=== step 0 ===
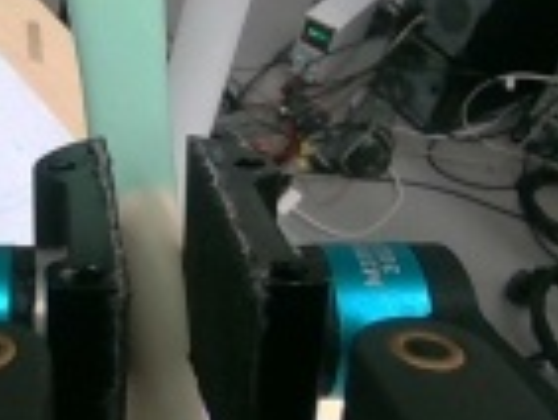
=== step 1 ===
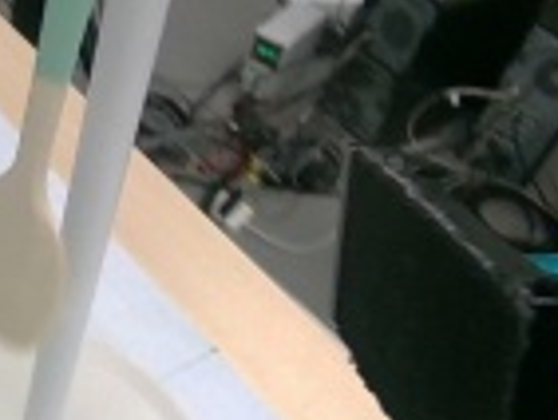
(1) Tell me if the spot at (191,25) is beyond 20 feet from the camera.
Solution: no
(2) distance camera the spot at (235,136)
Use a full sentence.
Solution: The range from the camera to the spot at (235,136) is 5.9 feet.
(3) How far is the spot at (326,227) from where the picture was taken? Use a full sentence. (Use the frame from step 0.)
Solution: The spot at (326,227) lies at roughly 5.5 feet from the camera.
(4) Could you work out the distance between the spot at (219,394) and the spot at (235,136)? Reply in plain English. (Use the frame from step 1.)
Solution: Straight-line distance, the spot at (219,394) to the spot at (235,136): 4.2 feet.
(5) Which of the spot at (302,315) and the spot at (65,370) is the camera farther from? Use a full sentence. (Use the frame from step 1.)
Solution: In terms of distance to the camera, between the spot at (302,315) and the spot at (65,370) the larger belongs to the spot at (302,315).
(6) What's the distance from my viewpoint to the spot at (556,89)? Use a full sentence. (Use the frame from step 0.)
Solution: The estimated depth of the spot at (556,89) from the camera is 6.0 feet.
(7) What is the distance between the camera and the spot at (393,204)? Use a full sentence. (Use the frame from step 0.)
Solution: The spot at (393,204) sits 5.8 feet from the camera.
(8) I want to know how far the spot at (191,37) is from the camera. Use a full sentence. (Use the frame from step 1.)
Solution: In camera coordinates, the spot at (191,37) has a depth of 6.7 feet.
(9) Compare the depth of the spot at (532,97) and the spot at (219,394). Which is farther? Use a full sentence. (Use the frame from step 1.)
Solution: Checking the spot at (532,97) against the spot at (219,394), the farther from the camera turns out to be the spot at (532,97).
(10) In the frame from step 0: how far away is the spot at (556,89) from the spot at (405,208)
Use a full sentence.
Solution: Measured point to point, the spot at (405,208) and the spot at (556,89) are 1.2 feet apart.
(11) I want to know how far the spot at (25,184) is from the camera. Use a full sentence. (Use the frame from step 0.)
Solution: The camera sees the spot at (25,184) at a depth of 2.1 feet.
